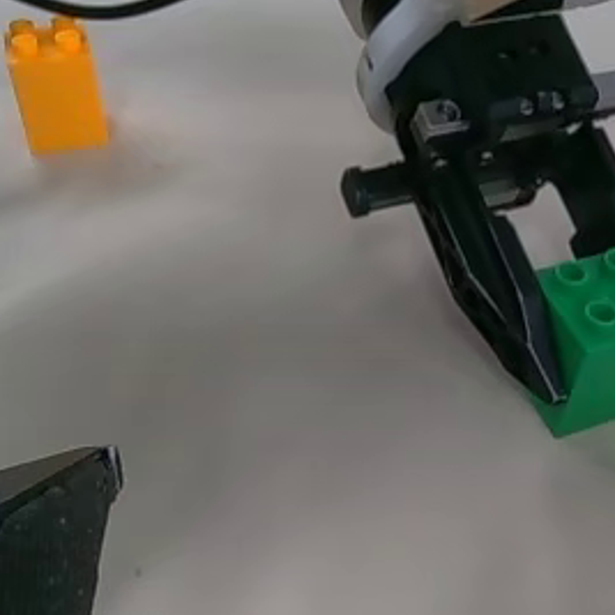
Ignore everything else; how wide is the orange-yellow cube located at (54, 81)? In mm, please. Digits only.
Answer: 31
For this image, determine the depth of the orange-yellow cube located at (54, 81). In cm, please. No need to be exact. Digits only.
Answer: 34
